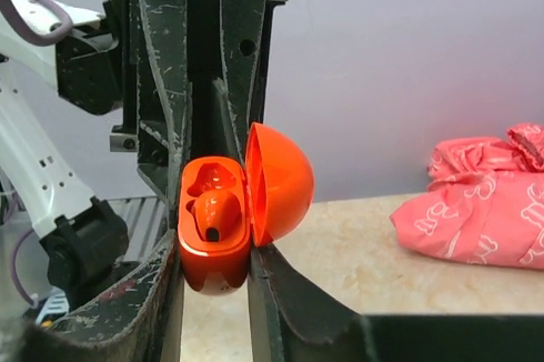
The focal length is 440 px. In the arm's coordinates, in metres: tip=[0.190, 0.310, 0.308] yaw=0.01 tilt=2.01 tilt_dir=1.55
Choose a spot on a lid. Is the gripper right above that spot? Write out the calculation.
Lid: at (279, 170)
Spot straight below the gripper: (222, 239)
Gap right in the picture ≈ 0.018 m
Gap up in the picture ≈ -0.019 m (measured in the arm's xy plane; from this camera angle, the point appears above the landing spot)
Picture right, in the arm's axes = (cos(yaw), sin(yaw)) = (cos(0.01), sin(0.01)) = (1.000, 0.010)
Picture up, in the arm's axes = (-sin(yaw), cos(yaw)) = (-0.010, 1.000)
Move = gap right * picture right + gap up * picture up = 0.018 * (1.000, 0.010) + (-0.019) * (-0.010, 1.000) = (0.018, -0.019) m
Goal = tip + move = (0.190, 0.310) + (0.018, -0.019) = (0.208, 0.291) m
Distance to move = sqrt(0.018^2 + (-0.019)^2) = 0.026 m
Lined up (within 0.02 m)? 0.026 >= 0.02, so no
